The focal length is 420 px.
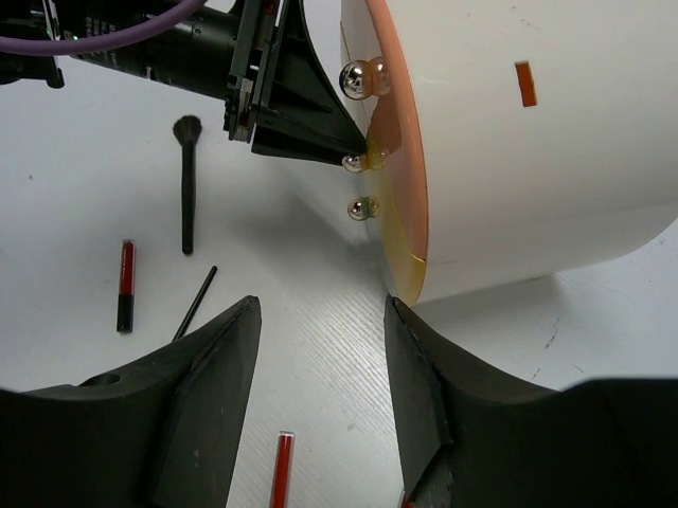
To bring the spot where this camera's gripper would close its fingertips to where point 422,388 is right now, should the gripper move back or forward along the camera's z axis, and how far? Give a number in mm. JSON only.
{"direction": "back", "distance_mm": 64}

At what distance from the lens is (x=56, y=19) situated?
0.778 feet

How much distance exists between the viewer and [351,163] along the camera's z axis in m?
0.314

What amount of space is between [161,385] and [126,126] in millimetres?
564

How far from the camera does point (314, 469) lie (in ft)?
1.154

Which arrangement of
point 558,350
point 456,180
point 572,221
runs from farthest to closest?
point 558,350, point 572,221, point 456,180

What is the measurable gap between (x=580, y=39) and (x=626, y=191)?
8.7 cm

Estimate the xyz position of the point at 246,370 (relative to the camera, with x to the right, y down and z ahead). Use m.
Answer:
(-0.029, 0.034, 0.129)

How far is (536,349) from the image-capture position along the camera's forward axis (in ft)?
1.241

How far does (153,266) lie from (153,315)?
57mm

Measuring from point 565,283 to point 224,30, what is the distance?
0.368 meters

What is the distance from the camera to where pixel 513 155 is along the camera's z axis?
0.209 meters

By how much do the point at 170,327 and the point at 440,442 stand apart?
396 millimetres

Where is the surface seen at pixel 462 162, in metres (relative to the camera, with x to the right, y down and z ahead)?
(0.061, -0.049, 0.207)

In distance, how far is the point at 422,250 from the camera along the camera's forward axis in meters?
0.237

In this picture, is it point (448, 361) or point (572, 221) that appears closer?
point (448, 361)

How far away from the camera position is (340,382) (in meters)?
0.381

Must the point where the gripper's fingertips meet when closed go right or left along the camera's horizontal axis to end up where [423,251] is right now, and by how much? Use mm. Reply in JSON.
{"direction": "right", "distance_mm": 54}

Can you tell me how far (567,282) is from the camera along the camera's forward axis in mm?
403

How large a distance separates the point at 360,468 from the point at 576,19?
0.344 meters

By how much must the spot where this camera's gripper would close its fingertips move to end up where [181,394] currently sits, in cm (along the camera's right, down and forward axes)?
(-2.3, 0.8, -7.3)

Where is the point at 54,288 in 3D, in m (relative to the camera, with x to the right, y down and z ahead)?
(-0.309, 0.030, 0.445)

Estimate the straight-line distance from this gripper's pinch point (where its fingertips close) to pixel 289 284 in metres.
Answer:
0.281

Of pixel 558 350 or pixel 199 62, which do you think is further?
pixel 558 350

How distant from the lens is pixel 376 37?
21.0cm

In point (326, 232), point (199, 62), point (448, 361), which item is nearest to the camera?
point (448, 361)

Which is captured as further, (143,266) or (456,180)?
(143,266)
